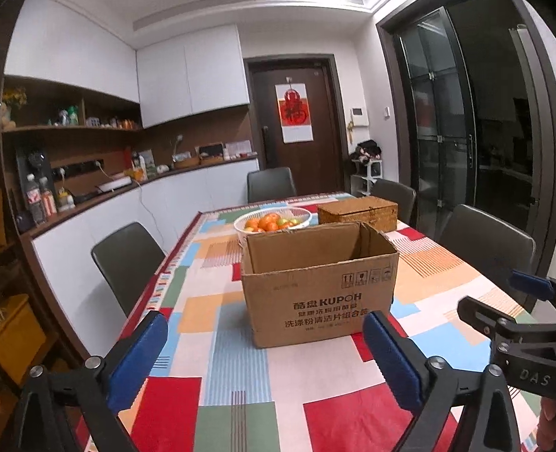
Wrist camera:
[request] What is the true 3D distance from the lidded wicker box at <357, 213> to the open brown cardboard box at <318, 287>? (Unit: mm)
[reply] About 442 millimeters.
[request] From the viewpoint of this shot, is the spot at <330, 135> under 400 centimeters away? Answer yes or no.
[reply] Yes
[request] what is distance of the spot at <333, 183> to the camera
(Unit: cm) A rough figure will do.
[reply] I'd estimate 272 centimeters.
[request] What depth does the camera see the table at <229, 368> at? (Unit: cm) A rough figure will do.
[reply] About 32 centimeters from the camera.
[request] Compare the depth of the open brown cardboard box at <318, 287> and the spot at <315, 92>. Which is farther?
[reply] The farther one is the spot at <315, 92>.
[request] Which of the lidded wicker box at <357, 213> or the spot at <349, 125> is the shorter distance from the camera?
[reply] Going with the lidded wicker box at <357, 213>.
